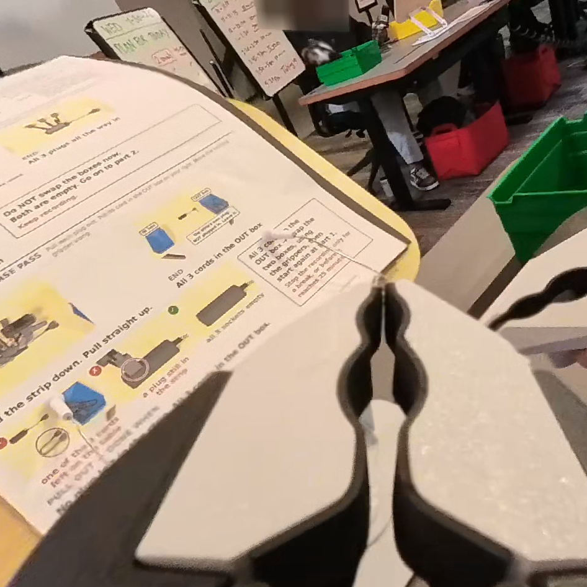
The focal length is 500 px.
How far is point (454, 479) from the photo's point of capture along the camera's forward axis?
0.223 feet

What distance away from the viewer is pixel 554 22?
3676 mm

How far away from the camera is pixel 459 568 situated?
62 millimetres

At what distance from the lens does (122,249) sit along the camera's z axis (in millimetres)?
358

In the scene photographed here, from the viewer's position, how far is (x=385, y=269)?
36.6cm

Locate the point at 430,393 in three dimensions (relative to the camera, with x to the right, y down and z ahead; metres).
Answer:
(0.025, 0.018, 0.084)

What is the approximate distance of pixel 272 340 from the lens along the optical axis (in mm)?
104

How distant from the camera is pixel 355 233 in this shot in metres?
0.382

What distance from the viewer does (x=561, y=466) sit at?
0.067 meters

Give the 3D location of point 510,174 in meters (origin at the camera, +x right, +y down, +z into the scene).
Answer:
(0.265, -0.141, 0.567)

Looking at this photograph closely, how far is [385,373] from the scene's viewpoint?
0.540 m
